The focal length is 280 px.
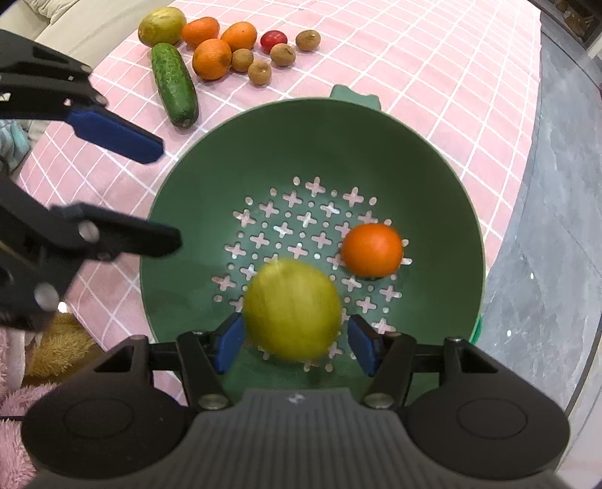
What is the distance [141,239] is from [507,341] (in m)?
0.820

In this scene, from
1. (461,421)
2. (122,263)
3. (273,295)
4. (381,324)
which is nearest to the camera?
(461,421)

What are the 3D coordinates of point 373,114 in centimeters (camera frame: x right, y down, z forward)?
(4.6, -8.4, 15.1)

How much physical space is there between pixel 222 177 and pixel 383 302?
150 mm

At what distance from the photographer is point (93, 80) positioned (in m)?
0.279

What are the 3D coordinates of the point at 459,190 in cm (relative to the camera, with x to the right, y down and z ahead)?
(9.5, -3.7, 14.3)

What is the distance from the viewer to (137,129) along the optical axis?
0.391ft

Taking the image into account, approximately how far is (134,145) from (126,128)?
0.044 feet

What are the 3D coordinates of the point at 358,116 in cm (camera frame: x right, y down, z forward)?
(3.8, -8.4, 15.6)

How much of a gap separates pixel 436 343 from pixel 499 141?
23.7 cm

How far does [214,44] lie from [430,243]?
0.270 m

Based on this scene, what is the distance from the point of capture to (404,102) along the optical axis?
242mm

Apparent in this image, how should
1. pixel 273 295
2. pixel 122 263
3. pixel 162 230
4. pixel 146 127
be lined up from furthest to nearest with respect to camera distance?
pixel 146 127, pixel 122 263, pixel 273 295, pixel 162 230

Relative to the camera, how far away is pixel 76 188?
0.244m

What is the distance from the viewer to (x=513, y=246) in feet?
2.019

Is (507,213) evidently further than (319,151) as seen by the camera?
Yes

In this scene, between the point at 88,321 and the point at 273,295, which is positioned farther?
the point at 88,321

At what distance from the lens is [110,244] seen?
0.283 feet

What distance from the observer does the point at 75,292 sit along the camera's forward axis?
0.223 metres

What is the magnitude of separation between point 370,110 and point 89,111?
153mm

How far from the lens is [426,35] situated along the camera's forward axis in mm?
263

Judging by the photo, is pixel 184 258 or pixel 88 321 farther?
pixel 88 321

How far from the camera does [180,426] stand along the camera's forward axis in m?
0.046
